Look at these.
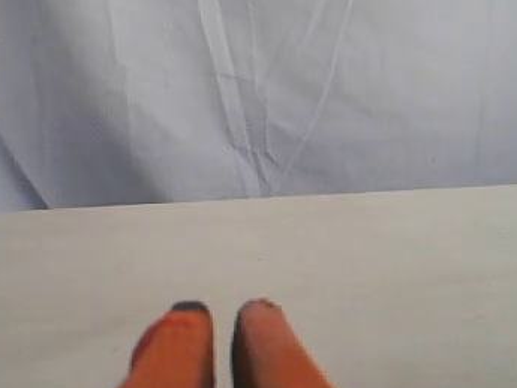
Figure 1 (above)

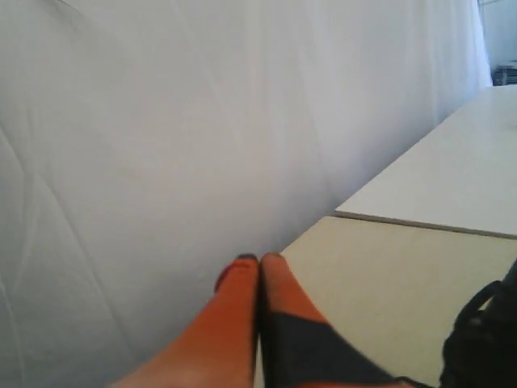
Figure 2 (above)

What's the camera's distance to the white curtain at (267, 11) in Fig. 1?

718 millimeters.

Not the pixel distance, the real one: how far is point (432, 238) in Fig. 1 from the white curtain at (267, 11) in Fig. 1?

278 millimeters.

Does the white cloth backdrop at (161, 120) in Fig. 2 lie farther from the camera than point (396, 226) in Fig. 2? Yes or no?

No.

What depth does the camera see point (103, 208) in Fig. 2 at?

692 millimeters.

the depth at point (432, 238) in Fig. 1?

599 millimeters.

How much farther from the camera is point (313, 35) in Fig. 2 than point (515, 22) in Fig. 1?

173 millimeters.

